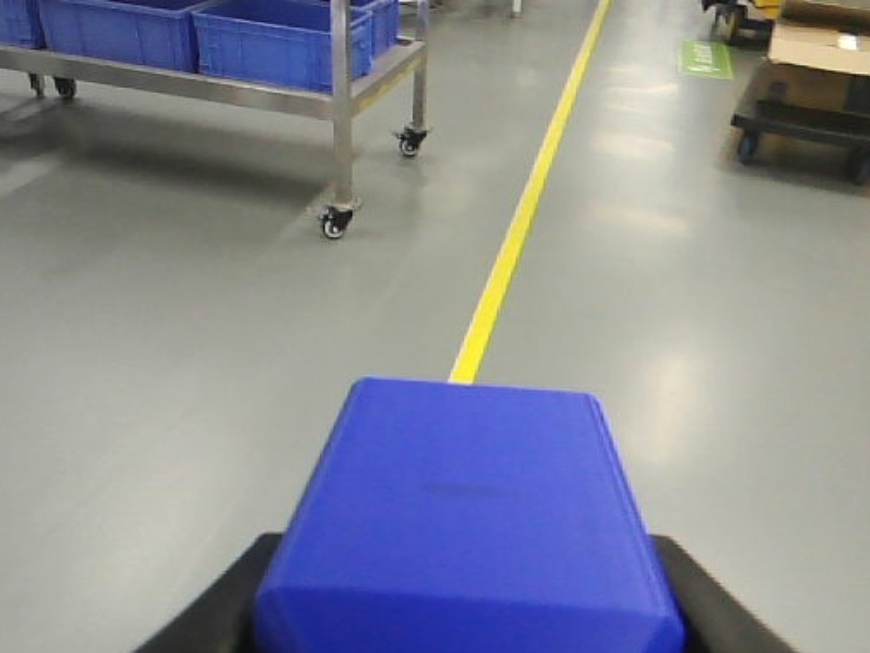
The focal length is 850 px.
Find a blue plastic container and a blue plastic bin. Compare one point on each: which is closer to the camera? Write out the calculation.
Blue plastic container: at (466, 609), depth ≈ 9.3 cm
Blue plastic bin: at (147, 33), depth ≈ 236.1 cm
Depths: 9.3 < 236.1
Closer to the camera: blue plastic container
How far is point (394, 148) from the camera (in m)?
3.12
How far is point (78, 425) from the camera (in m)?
1.71
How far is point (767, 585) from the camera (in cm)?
149.1
